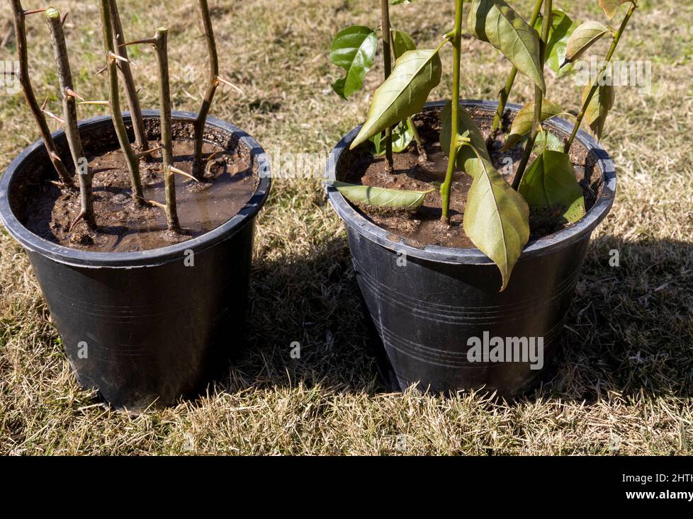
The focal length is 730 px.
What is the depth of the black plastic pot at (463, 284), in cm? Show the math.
Endpoints: (325, 191), (616, 191)
True span ≈ 25.5 cm
Span in pixels = 616 - 325 = 291 px
Distance from the camera = focal length · true span / span in pixels = 730 · 25.5 / 291 = 64.0 cm
